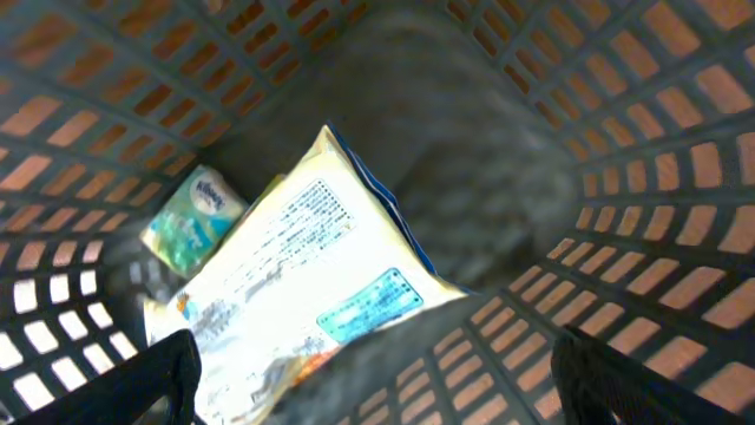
### Is the grey slotted basket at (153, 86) left or right of the gripper, and by how much?
0.127 metres to the left.

### Up-down offset from the TCP line to the grey slotted basket, per the wrist camera?
0.042 metres up.

### What distance is the grey slotted basket from the camera at?
Approx. 0.216 metres.

